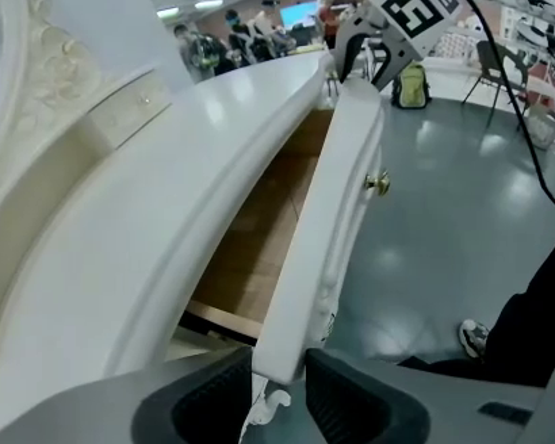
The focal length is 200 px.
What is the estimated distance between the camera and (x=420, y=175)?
43.30 inches

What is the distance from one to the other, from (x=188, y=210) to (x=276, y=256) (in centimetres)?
14.7

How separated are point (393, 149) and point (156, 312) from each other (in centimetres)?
158.9

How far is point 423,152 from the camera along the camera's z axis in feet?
4.01

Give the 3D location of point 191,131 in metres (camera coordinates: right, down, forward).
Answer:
(-0.087, -0.094, 0.196)

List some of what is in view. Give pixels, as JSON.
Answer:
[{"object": "brass knob", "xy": [379, 183]}]

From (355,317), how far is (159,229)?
816 mm

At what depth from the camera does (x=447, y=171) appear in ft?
3.51

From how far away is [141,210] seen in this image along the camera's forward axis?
0.411 feet

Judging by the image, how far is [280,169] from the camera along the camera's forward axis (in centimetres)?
34.5

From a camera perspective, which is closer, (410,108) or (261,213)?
(261,213)

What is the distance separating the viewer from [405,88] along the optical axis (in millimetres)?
1505

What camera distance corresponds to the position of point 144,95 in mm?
306

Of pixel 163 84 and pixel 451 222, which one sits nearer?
pixel 163 84

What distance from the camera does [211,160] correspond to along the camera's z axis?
0.448 feet

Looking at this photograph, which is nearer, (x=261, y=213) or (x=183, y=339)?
(x=183, y=339)

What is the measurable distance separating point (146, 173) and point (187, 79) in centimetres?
63.5

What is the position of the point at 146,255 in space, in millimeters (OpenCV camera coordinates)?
(-68, 16, 95)
